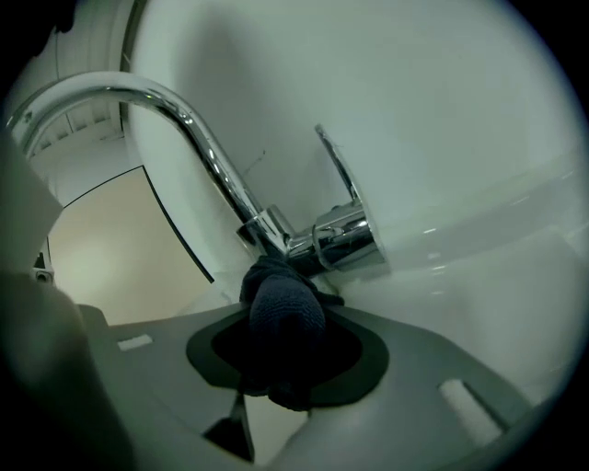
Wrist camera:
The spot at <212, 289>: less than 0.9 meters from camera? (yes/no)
Yes.
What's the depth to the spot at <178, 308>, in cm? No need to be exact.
57 centimeters.
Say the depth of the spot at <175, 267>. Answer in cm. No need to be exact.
65 centimeters.
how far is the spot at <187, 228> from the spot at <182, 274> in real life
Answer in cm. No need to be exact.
29 centimeters.
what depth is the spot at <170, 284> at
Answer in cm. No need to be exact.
60 centimeters.
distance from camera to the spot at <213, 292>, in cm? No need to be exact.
44 centimeters.
